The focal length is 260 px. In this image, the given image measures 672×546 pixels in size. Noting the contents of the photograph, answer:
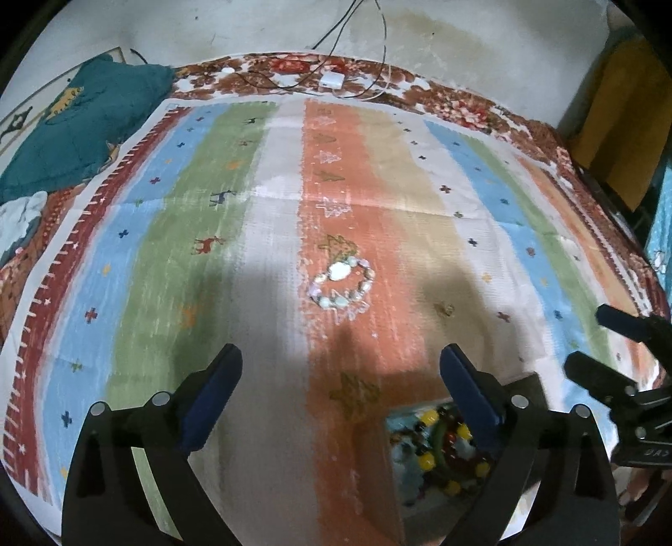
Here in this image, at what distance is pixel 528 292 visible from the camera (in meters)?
0.29

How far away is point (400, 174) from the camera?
392mm

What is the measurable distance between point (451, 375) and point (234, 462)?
158 millimetres

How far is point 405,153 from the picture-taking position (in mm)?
442

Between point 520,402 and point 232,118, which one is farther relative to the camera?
point 232,118

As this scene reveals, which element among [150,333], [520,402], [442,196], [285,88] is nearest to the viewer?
[520,402]

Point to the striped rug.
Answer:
[168, 252]

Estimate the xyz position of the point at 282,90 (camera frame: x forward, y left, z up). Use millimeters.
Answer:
(557, 159, 509)

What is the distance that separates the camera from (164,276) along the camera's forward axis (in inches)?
8.49

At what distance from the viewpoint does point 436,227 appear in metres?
0.33

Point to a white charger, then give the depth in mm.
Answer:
(334,80), 634 mm

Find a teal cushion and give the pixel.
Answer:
(76, 135)

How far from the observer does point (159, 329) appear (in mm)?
185

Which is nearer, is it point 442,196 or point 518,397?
point 518,397

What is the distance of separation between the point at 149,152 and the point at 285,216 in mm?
336

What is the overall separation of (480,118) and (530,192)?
0.42 metres

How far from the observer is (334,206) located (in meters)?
0.31

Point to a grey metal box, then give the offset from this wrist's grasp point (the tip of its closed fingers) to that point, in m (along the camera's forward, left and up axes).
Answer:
(531,384), offset (0.021, -0.153, -0.051)

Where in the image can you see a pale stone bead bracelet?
(342,286)

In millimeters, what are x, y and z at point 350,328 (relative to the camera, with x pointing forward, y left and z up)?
(224, -8, -44)

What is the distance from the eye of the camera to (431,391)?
0.662 feet

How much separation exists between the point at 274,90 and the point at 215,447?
2.497ft
